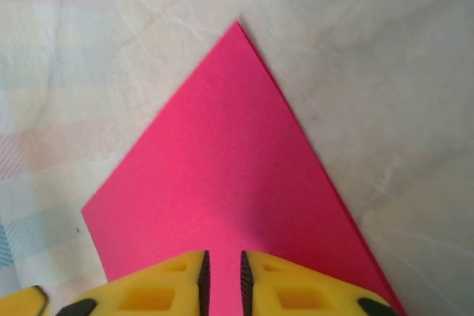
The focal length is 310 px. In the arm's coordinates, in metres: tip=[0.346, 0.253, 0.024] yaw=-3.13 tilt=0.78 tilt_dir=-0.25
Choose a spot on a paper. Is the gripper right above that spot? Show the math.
Paper: pixel (222, 177)
Spot straight below the gripper: (253, 247)
Offset right in the image ≈ -0.014 m
Offset up in the image ≈ 0.022 m
Image right, in the arm's axes = (cos(yaw), sin(yaw)) = (cos(-3.13), sin(-3.13)) = (-1.000, -0.012)
Image up, in the arm's axes = (-sin(yaw), cos(yaw)) = (0.012, -1.000)
Move = offset right × image right + offset up × image up = -0.014 × (-1.000, -0.012) + 0.022 × (0.012, -1.000) = (0.014, -0.022) m
New position = tip + move = (0.346, 0.253) + (0.014, -0.022) = (0.360, 0.231) m
Length of the move = √(0.014² + (-0.022)²) = 0.026 m
Lined up (within 0.02 m)? 0.026 ≥ 0.02, so no
